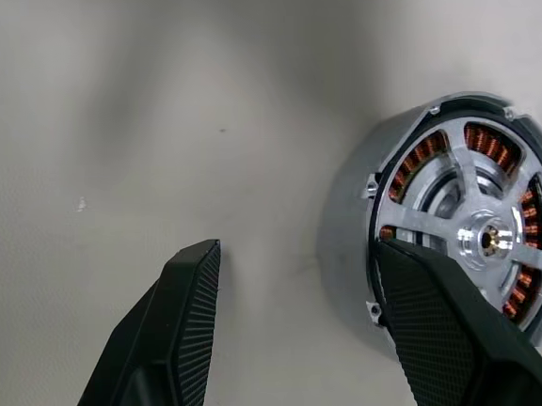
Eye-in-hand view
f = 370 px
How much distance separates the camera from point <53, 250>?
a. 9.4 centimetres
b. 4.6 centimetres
a.
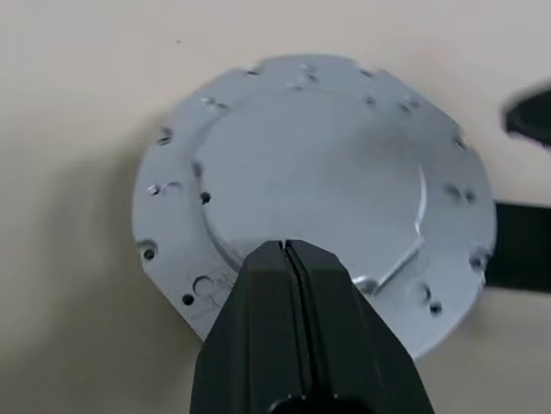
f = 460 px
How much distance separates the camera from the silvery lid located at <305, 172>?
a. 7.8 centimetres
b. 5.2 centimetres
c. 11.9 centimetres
c.
